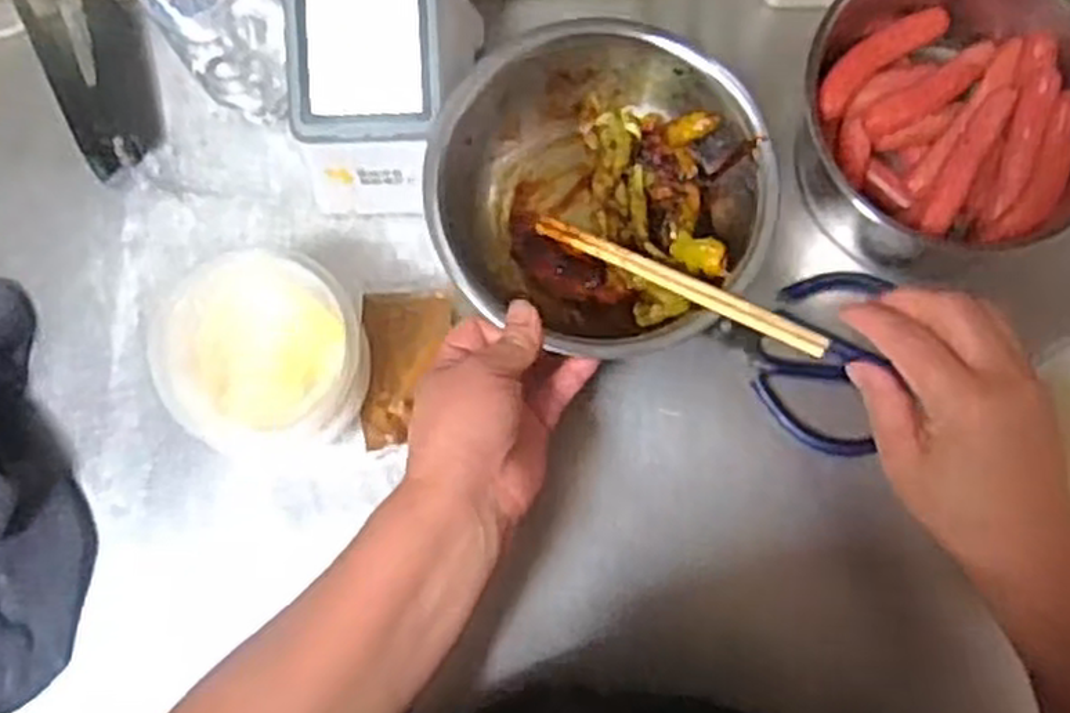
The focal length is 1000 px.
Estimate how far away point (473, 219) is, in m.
0.524
